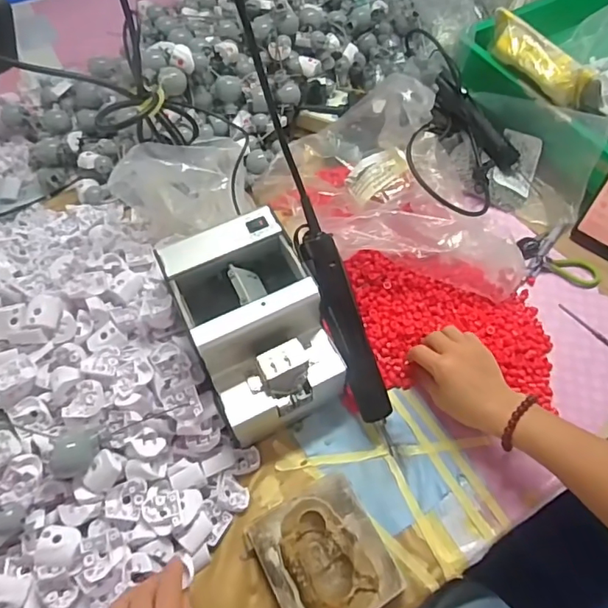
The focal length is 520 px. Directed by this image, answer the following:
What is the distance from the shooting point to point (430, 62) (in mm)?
752

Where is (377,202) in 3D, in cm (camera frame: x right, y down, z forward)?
(9.6, -13.4, 65.8)

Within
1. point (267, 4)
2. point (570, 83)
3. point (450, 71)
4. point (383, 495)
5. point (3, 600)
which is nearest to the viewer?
point (3, 600)

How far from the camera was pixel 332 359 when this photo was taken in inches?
21.22

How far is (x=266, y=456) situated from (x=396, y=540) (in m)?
0.152

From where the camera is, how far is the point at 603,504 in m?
0.457

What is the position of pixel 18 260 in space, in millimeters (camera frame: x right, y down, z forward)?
(-311, -53, 594)

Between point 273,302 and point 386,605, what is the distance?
11.69 inches

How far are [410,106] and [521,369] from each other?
13.54 inches

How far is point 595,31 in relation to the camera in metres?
0.789

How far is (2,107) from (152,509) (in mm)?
646

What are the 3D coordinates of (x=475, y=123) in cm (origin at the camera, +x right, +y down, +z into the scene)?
(25.2, -26.6, 72.2)

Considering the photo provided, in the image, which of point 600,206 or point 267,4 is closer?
point 600,206

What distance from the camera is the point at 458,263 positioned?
676 millimetres

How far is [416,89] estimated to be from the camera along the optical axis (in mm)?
630

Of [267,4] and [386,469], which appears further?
[267,4]

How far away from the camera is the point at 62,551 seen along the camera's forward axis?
46.7cm

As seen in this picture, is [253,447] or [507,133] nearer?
[253,447]

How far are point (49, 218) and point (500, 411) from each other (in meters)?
0.588

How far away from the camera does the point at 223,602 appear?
0.518 m

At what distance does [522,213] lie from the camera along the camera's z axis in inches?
28.76

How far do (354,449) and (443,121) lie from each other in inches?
19.56

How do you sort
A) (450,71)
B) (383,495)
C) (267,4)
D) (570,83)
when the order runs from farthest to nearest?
(267,4) > (450,71) > (570,83) > (383,495)
